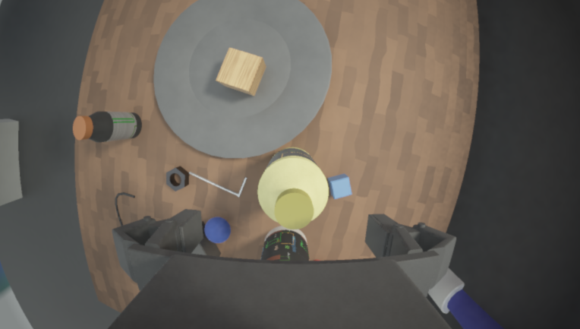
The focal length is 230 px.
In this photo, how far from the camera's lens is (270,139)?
1.009 ft

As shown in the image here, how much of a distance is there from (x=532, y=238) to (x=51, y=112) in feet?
7.622

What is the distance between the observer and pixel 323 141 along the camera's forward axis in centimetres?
32.3

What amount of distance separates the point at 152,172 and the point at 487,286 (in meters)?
0.652

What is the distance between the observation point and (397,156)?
32.6 cm

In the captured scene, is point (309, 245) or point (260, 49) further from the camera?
point (309, 245)

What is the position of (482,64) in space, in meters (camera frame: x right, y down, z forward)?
(0.474, -0.245, 0.390)

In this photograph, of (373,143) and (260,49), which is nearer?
(260,49)

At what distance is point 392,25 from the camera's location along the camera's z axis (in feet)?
0.958

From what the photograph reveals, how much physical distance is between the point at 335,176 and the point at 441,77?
0.246 m

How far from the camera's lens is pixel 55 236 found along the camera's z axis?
1154 millimetres

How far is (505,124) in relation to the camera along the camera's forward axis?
0.322 metres

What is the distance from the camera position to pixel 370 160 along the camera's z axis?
1.074 ft

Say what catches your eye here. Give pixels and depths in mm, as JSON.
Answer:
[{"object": "block", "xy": [339, 186], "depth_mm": 307}, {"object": "cube", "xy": [241, 71], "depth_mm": 259}, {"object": "plate", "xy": [279, 86], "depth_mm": 306}, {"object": "bottle", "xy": [292, 200], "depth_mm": 170}, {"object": "ball", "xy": [217, 229], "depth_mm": 306}, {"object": "nut", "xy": [172, 179], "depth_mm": 324}]

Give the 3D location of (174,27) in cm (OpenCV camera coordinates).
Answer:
(-17.6, -20.8, 27.7)

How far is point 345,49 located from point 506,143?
37.9 centimetres

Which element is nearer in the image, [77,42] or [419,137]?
[419,137]

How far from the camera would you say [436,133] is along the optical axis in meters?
0.320
